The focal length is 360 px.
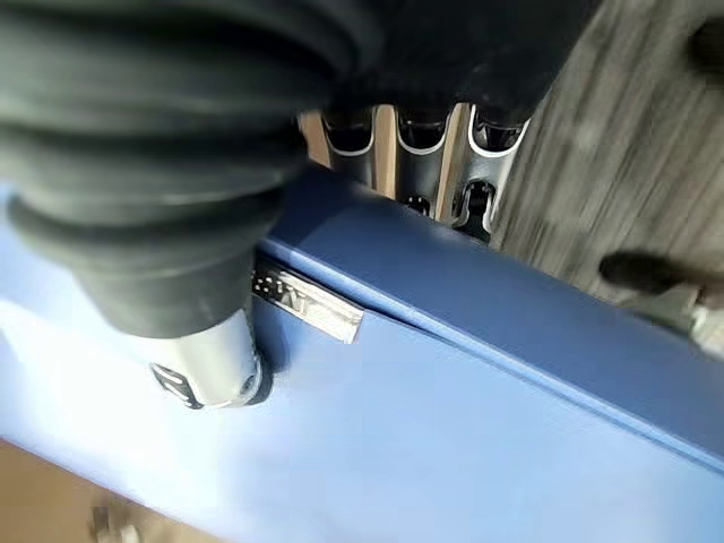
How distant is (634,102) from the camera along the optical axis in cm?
52.1

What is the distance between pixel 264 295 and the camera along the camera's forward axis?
8.5cm

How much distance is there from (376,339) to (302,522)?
111 millimetres

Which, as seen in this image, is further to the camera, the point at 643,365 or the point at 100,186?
the point at 643,365

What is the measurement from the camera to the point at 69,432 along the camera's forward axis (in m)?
0.160

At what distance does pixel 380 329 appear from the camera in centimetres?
8.2

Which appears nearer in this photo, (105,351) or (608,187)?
(105,351)

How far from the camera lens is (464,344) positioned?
7.8 cm

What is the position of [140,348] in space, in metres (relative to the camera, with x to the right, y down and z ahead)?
(-0.039, 0.012, 0.069)

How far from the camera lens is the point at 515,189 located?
0.673 metres

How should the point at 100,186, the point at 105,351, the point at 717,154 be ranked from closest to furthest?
1. the point at 100,186
2. the point at 105,351
3. the point at 717,154

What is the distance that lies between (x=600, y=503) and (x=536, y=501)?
0.016 meters

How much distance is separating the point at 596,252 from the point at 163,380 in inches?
29.99

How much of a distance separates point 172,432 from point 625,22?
0.709 metres

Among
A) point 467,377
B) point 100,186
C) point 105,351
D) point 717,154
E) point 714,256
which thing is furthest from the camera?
point 714,256

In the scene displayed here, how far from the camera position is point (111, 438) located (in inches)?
6.11

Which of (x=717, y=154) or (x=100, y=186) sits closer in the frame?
(x=100, y=186)

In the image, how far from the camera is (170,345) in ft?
0.224

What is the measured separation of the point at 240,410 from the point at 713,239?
750 millimetres

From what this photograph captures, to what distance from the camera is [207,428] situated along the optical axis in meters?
0.130

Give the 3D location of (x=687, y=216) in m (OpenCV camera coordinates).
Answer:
(0.532, -0.109, 0.551)

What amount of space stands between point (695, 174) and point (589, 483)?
0.661 m

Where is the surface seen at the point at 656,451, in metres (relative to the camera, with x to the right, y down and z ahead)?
(0.072, 0.038, 0.081)
